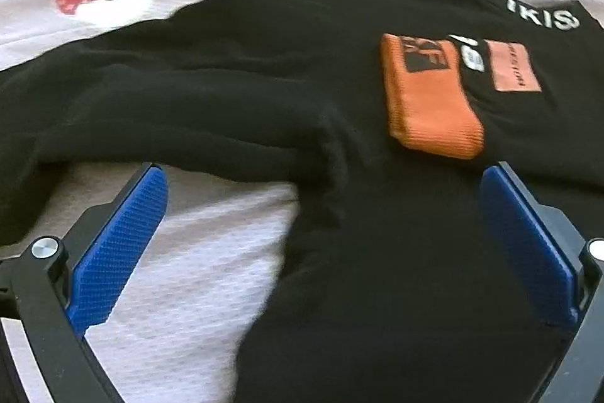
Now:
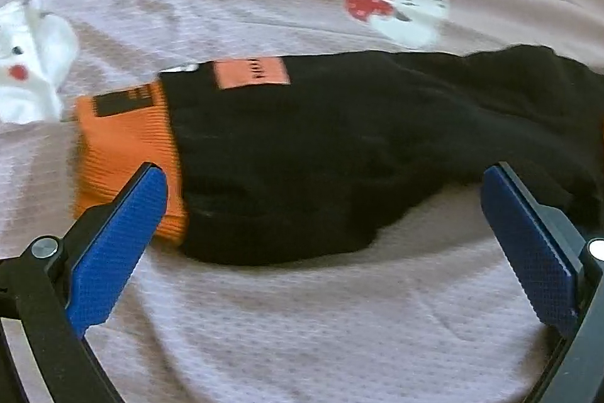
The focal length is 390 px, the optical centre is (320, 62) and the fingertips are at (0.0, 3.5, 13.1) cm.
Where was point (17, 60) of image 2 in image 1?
out of view
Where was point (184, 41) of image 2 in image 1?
out of view
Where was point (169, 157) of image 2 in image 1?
out of view
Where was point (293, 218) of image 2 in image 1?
out of view
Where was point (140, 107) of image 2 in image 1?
out of view
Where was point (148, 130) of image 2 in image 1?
out of view
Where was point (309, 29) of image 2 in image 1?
[23, 39]
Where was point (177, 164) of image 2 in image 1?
out of view
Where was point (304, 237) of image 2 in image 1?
out of view
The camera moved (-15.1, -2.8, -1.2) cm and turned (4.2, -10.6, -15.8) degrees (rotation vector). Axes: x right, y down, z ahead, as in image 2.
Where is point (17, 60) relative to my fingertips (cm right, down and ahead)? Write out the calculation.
Same point in image 1: out of view, so can't triangulate
Depth ~ 17.2 cm
Right of the camera ~ -17.3 cm
Down from the camera ~ -0.1 cm
Offset = (right, down, depth) - fingertips = (-17.3, -0.1, 17.2) - (0.0, 3.5, 13.1) = (-17.3, -3.6, 4.1) cm
Between the fingers? no
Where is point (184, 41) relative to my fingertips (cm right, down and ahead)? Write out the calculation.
Same point in image 1: out of view, so can't triangulate
Depth ~ 23.2 cm
Right of the camera ~ -8.5 cm
Down from the camera ~ -1.3 cm
Offset = (right, down, depth) - fingertips = (-8.5, -1.3, 23.2) - (0.0, 3.5, 13.1) = (-8.5, -4.8, 10.1) cm
Between the fingers? no
